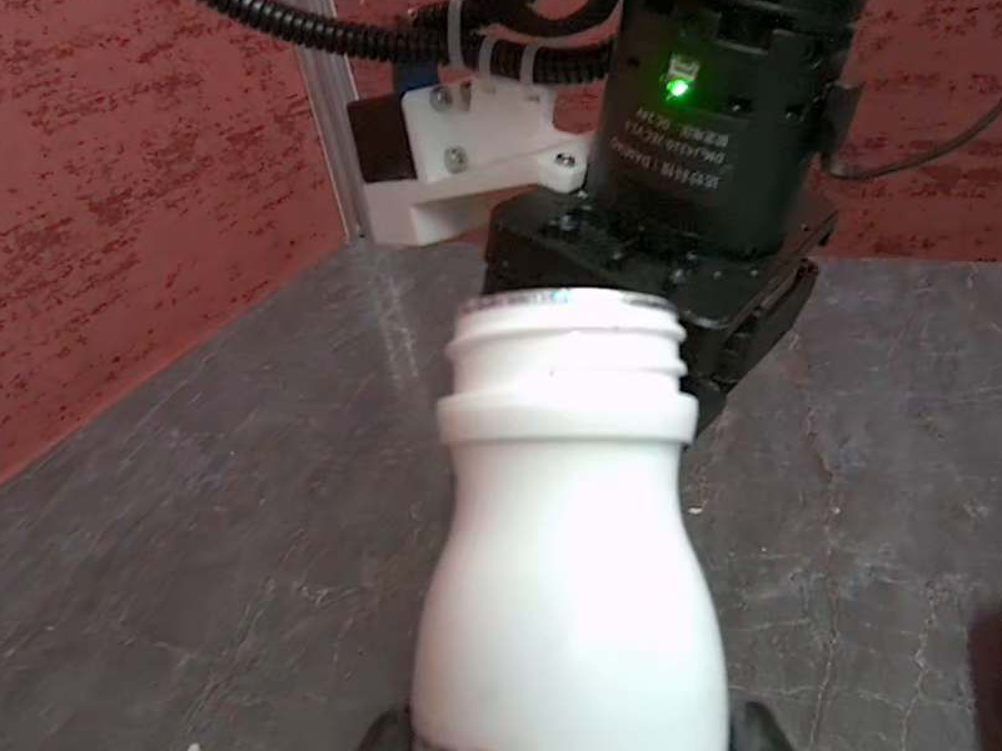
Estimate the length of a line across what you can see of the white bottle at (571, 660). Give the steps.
True span ≈ 3.1 cm
Edges: (415, 660), (723, 660)
Apparent span = 723 − 415 = 308 px
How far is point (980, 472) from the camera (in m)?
0.398
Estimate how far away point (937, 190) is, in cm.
63.1
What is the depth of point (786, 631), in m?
0.339
